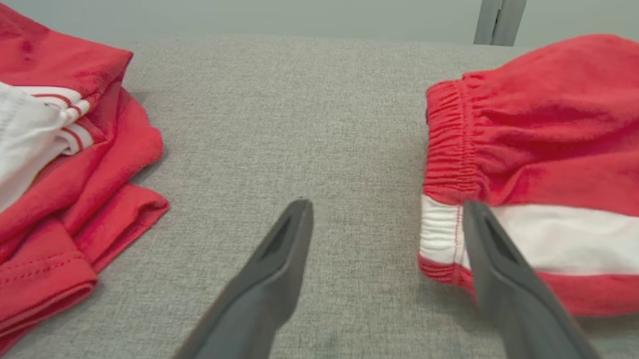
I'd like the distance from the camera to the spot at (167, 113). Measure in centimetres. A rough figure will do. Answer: 26
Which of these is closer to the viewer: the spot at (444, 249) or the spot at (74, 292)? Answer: spot at (444, 249)
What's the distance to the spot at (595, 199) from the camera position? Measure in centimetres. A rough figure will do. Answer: 13
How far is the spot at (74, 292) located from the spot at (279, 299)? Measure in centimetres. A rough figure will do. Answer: 12
